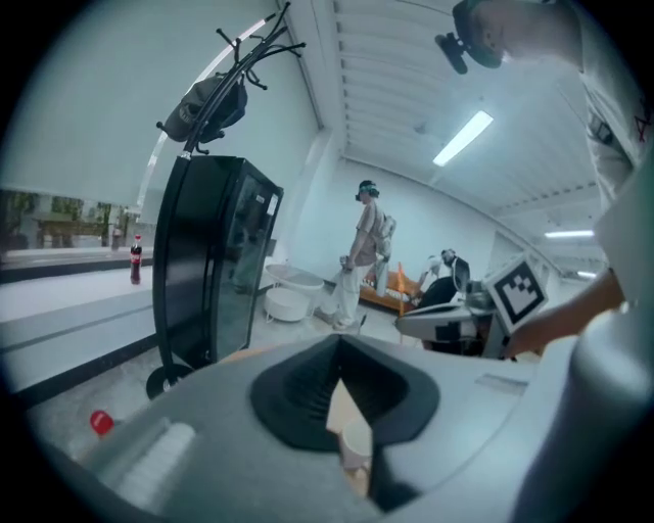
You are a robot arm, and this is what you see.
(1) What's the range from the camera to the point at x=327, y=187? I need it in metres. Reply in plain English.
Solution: The distance from the camera to the point at x=327, y=187 comes out to 2.77m.
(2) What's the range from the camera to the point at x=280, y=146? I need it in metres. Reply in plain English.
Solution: The distance from the camera to the point at x=280, y=146 comes out to 1.35m.
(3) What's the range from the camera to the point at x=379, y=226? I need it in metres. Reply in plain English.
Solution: The distance from the camera to the point at x=379, y=226 comes out to 1.34m.
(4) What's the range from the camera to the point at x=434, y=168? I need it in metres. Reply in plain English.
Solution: The distance from the camera to the point at x=434, y=168 comes out to 2.34m.
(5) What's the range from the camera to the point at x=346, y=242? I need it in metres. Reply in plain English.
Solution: The distance from the camera to the point at x=346, y=242 comes out to 2.95m.
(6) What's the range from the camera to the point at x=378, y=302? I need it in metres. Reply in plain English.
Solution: The distance from the camera to the point at x=378, y=302 comes out to 2.30m.
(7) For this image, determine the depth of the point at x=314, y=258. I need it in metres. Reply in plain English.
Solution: The point at x=314, y=258 has a depth from the camera of 3.03m.
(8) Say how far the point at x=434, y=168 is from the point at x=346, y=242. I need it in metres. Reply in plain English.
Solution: Straight-line distance, the point at x=434, y=168 to the point at x=346, y=242: 2.24m.
